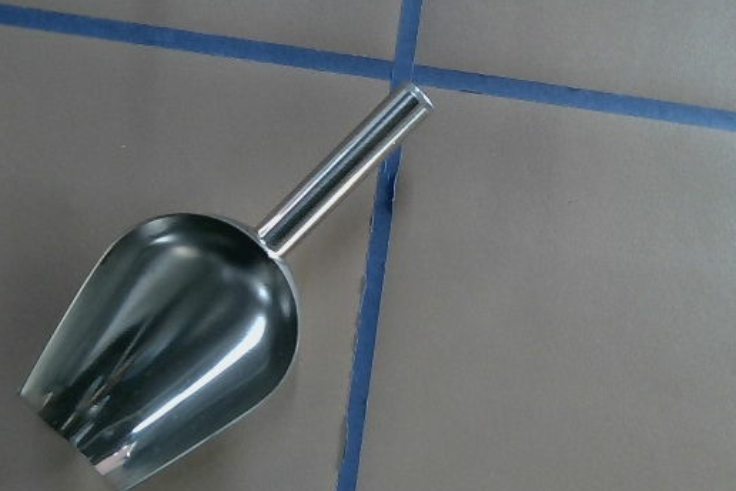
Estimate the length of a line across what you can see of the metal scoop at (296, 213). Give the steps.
Actual size ≈ 23.1 cm
Edges: (69, 441), (420, 90)
Apparent size = √((420 − 69)² + (441 − 90)²) = 496 px
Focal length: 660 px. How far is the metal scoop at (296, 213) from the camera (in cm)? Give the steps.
Distance from the camera = focal length × actual size ÷ apparent size = 660 × 23.1 ÷ 496 = 30.7 cm
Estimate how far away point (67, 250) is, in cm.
33.0
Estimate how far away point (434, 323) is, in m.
0.341
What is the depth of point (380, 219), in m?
0.337
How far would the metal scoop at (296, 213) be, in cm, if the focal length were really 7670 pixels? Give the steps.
Distance from the camera = focal length × actual size ÷ apparent size = 7670 × 23.1 ÷ 496 = 357.2 cm
